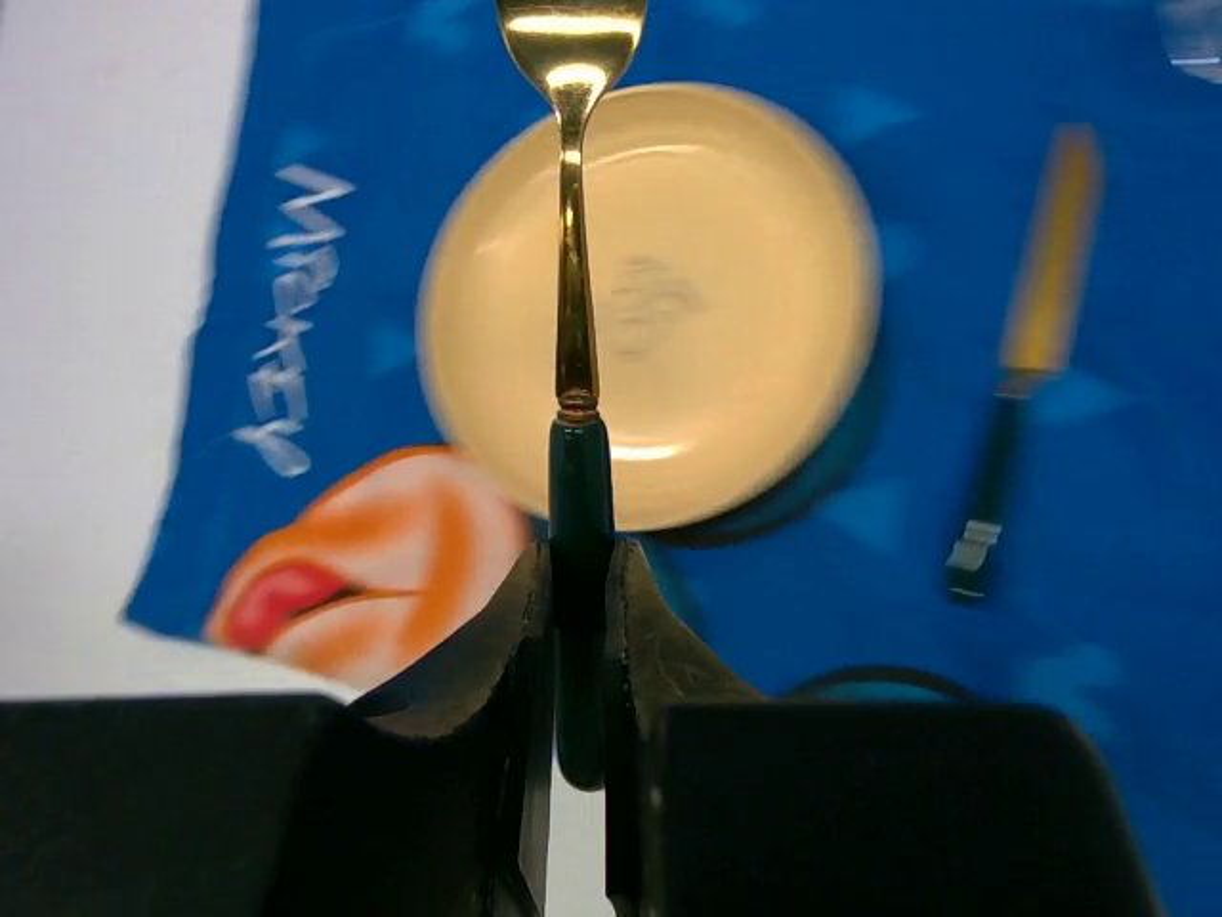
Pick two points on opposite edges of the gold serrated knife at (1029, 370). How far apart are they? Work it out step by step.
Physical size ≈ 19.5 cm
Edge pixels: (971, 601), (1090, 129)
Size in the image = sqrt((1090 - 971)^2 + (601 - 129)^2) = 487 px
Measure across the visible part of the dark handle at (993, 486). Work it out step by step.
Physical size ≈ 8.4 cm
Edge pixels: (959, 601), (1020, 396)
Size in the image = sqrt((1020 - 959)^2 + (601 - 396)^2) = 214 px
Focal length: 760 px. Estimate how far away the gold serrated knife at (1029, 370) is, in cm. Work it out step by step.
Distance from the camera = focal length * physical size / size in the image = 760 * 19.5 / 487 = 30.4 cm
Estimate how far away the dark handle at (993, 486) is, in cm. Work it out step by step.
Distance from the camera = focal length * physical size / size in the image = 760 * 8.4 / 214 = 29.8 cm
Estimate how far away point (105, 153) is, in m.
0.494
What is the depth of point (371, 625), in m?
0.376
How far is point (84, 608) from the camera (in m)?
0.450
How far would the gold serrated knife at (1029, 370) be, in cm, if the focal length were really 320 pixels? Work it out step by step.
Distance from the camera = focal length * physical size / size in the image = 320 * 19.5 / 487 = 12.8 cm
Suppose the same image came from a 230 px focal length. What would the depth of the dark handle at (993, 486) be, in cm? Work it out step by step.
Distance from the camera = focal length * physical size / size in the image = 230 * 8.4 / 214 = 9.0 cm
